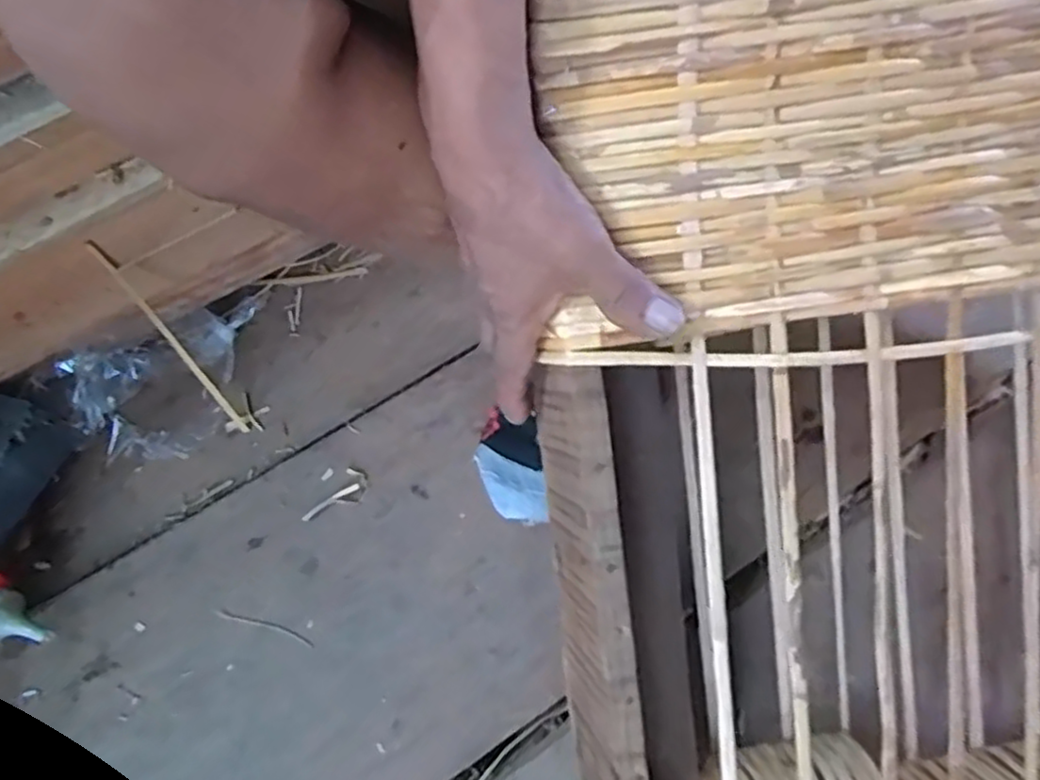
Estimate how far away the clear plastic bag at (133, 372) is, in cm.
54.2
